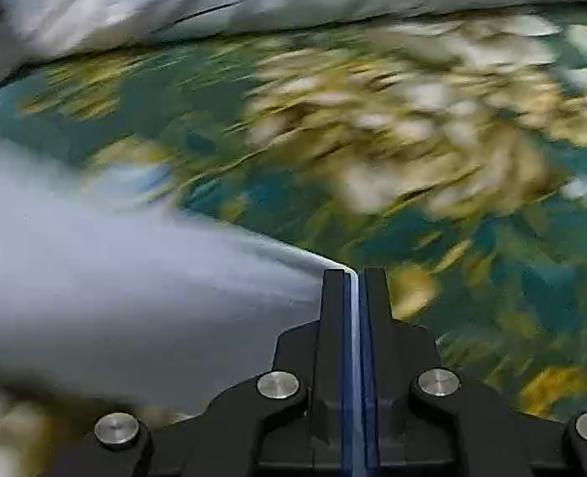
Which is nearer to the camera, would you say: pixel (106,127) or pixel (554,270)?
[1] pixel (106,127) [2] pixel (554,270)
[2]
Which is nearer to the camera, would you say: pixel (306,155) or pixel (113,454)?
[1] pixel (306,155) [2] pixel (113,454)
[2]
Quick one: depth of pixel (425,150)?
[1] 140.0 cm [2] 283.7 cm [3] 69.1 cm [4] 34.1 cm
[4]
Depth reading at pixel (368,135)?
[1] 16.4 cm [2] 34.9 cm [3] 7.7 cm [4] 74.3 cm
[2]
Find the depth of pixel (368,205).
[1] 31.0 cm [2] 13.7 cm [3] 20.6 cm
[1]
